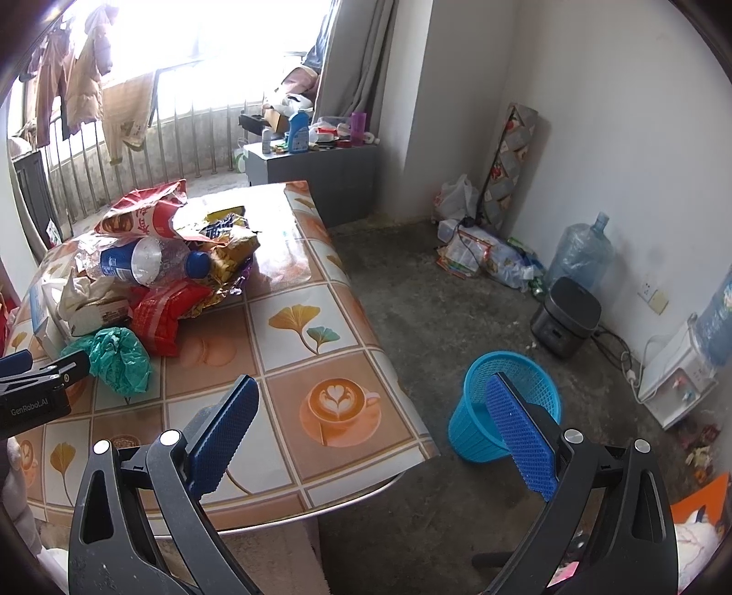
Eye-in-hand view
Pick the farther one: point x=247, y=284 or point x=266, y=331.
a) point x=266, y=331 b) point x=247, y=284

b) point x=247, y=284

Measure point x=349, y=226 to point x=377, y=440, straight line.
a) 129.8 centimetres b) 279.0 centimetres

a) 129.8 centimetres

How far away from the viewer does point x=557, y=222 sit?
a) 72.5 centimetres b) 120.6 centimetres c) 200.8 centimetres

b) 120.6 centimetres

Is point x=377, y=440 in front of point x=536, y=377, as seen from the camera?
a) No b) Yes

b) Yes

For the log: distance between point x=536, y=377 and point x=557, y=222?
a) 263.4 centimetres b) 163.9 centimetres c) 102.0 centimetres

c) 102.0 centimetres

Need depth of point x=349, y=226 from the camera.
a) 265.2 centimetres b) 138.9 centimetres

b) 138.9 centimetres

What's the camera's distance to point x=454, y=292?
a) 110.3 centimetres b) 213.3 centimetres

a) 110.3 centimetres

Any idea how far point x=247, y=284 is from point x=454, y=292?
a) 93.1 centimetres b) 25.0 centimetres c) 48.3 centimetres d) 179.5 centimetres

a) 93.1 centimetres

